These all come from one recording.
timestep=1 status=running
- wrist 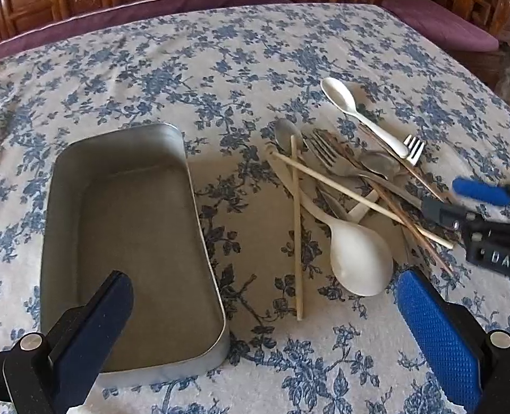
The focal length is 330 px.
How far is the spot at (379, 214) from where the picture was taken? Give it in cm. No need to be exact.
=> From the viewpoint of this photo, the spot at (379, 214) is 29 cm away.
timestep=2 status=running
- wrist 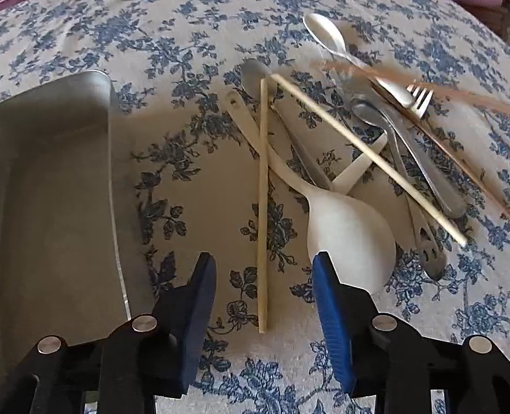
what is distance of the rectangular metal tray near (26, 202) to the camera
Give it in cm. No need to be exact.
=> The camera sees the rectangular metal tray near (26, 202) at a depth of 20 cm.
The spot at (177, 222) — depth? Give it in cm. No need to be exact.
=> The depth at the spot at (177, 222) is 20 cm.
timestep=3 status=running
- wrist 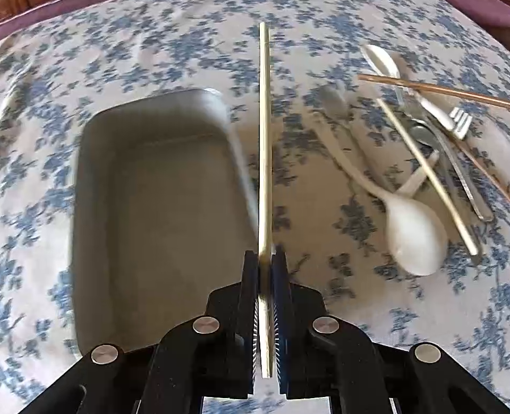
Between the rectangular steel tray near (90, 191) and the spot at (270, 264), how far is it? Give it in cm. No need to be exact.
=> The 3D distance between the spot at (270, 264) and the rectangular steel tray near (90, 191) comes to 18 cm.
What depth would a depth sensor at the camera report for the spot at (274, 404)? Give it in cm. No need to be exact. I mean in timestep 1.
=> The distance from the camera to the spot at (274, 404) is 19 cm.
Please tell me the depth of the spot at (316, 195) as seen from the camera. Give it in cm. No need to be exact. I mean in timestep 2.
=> The spot at (316, 195) is at a depth of 19 cm.
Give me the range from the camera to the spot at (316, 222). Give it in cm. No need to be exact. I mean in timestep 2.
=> The spot at (316, 222) sits 18 cm from the camera.
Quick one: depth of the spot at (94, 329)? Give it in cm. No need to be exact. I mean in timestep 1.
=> Along the camera's viewing axis, the spot at (94, 329) is 9 cm out.
